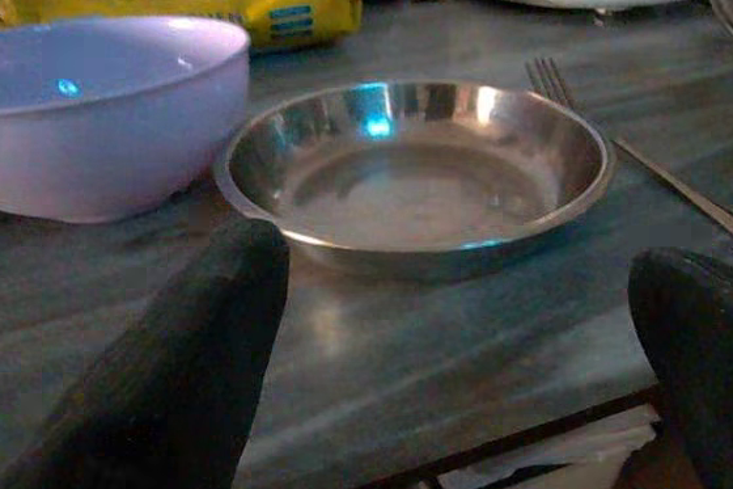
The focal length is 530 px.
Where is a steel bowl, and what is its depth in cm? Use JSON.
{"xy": [420, 180], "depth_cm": 24.5}
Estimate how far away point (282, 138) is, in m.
0.239
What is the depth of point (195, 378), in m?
0.063
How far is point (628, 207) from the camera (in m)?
0.224
